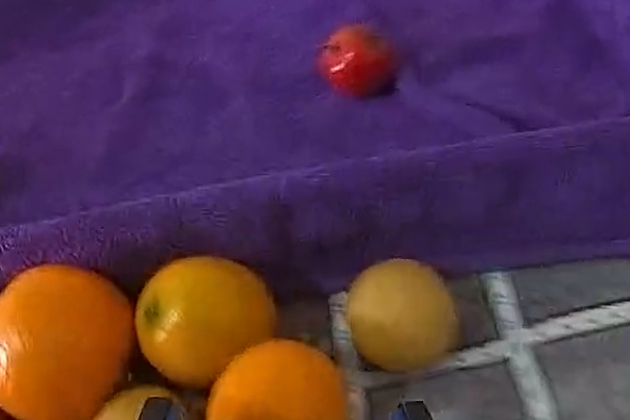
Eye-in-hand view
Q: Ignore everything else; how wide is the small red fruit seen at (355, 57) in cm? Return JSON.
A: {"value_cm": 2.5}
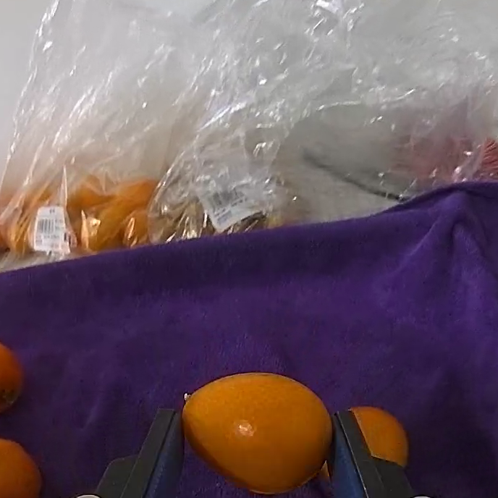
Q: Ignore everything else; how wide is the big orange fruit seen at (260, 428) in cm? Return JSON.
A: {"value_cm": 3.5}
